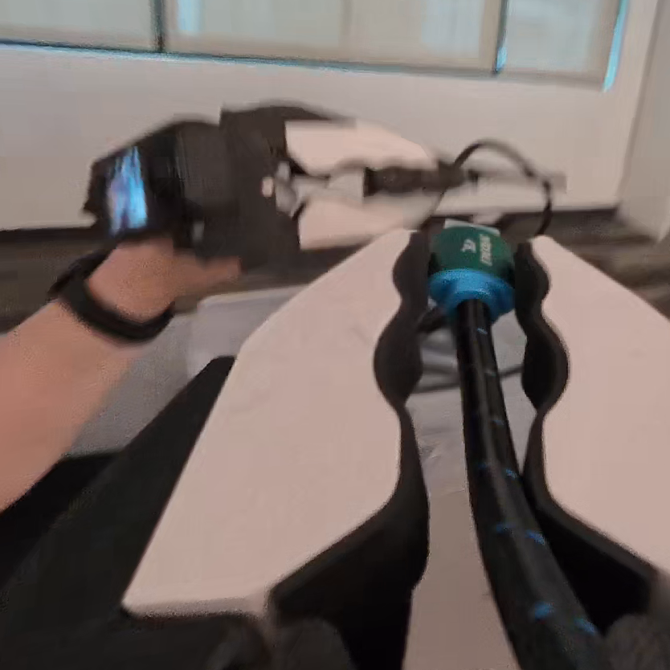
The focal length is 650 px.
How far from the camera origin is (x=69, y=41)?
267.3cm

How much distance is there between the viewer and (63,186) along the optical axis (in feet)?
9.359

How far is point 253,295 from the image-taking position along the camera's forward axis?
0.688m

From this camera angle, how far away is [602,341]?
90mm

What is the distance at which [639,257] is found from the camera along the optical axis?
2.996 m

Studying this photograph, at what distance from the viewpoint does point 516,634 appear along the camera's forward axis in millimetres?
62

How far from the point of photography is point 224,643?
0.067 metres

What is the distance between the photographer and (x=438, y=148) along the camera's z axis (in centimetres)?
316.2

